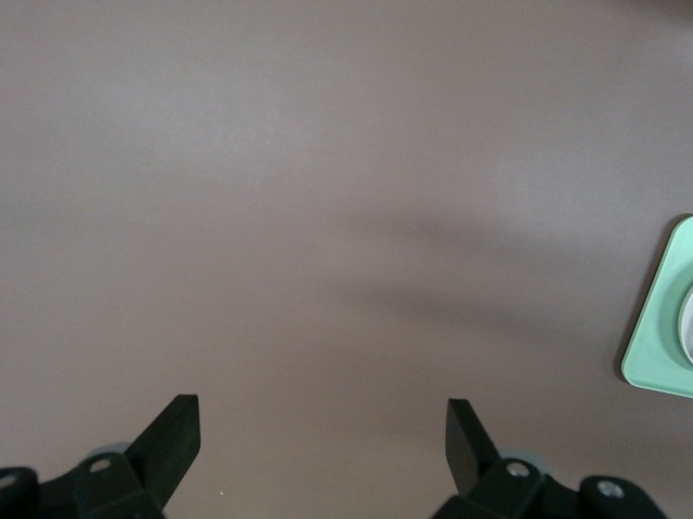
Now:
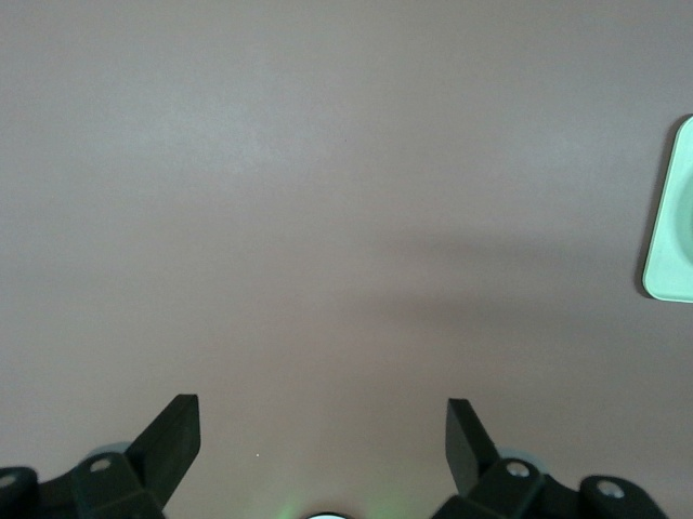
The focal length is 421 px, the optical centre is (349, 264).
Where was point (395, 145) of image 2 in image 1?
[400, 206]
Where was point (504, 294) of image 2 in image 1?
[487, 363]
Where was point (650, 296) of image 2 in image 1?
[625, 381]
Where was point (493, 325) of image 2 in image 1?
[473, 392]
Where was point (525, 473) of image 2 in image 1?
on the gripper
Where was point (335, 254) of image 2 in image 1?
[325, 306]
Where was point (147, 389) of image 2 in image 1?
[115, 418]
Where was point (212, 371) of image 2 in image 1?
hidden
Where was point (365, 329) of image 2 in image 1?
[346, 382]
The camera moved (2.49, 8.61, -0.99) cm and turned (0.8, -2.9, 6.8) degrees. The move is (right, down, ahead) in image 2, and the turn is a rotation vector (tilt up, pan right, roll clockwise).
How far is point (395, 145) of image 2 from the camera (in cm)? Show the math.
Match in image 1: (400, 206)
Lens distortion: small
Corrected for the turn = (400, 206) rotated by (-0.8, 2.9, -6.8) degrees = (415, 205)
Parallax in y = 205 - 145 = 60 px
Pixels from centre = 205 - 264 = -59 px
Depth = (focal length × move down - pixels from centre × move ahead) / parallax = (421 × 8.61 - (-59) × (-0.99)) / 60 = (3624.81 - 58.41) / 60 = 3566.4 / 60 = 59.4 cm
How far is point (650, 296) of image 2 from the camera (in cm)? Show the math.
Match in image 1: (625, 381)
Lens distortion: small
Corrected for the turn = (625, 381) rotated by (-0.8, 2.9, -6.8) degrees = (671, 356)
Parallax in y = 356 - 296 = 60 px
Pixels from centre = 356 - 264 = 92 px
Depth = (focal length × move down - pixels from centre × move ahead) / parallax = (421 × 8.61 - 92 × (-0.99)) / 60 = (3624.81 - (-91.08)) / 60 = 3715.89 / 60 = 61.9 cm
